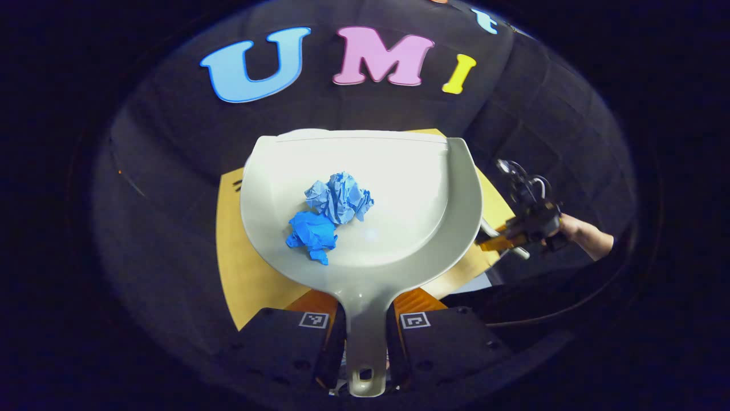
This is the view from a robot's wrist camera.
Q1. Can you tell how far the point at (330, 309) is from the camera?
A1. approx. 8.6 cm

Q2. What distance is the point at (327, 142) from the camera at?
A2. approx. 15.2 cm

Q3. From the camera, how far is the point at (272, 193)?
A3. approx. 14.5 cm

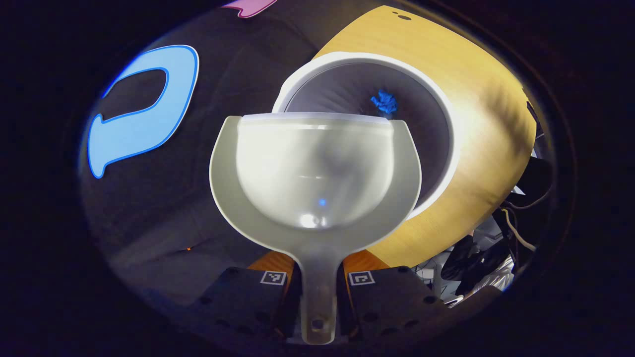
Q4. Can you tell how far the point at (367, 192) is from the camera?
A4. approx. 13.7 cm

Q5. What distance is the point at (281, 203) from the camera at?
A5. approx. 13.2 cm

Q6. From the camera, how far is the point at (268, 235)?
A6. approx. 11.5 cm

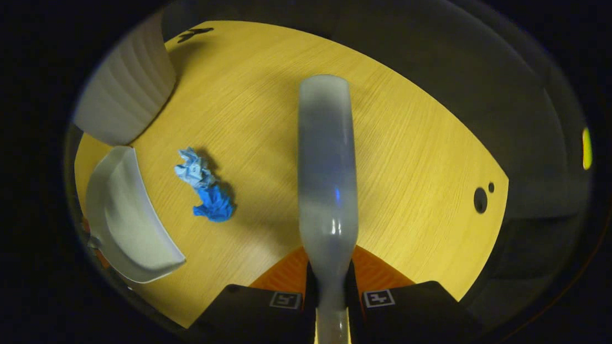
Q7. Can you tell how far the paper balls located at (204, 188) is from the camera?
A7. approx. 16.4 cm

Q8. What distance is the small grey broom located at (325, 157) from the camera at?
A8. approx. 9.6 cm

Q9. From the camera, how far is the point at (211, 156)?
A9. approx. 19.2 cm

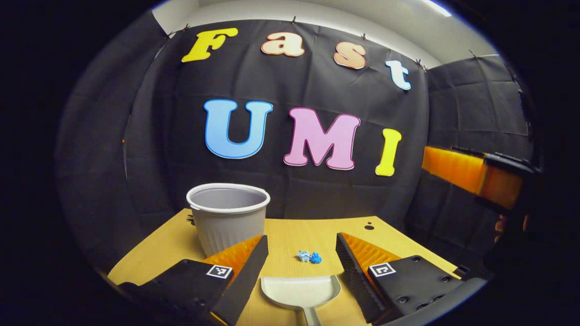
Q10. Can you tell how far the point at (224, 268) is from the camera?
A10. approx. 6.2 cm

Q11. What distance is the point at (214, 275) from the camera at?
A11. approx. 5.4 cm

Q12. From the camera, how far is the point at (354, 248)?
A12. approx. 8.8 cm

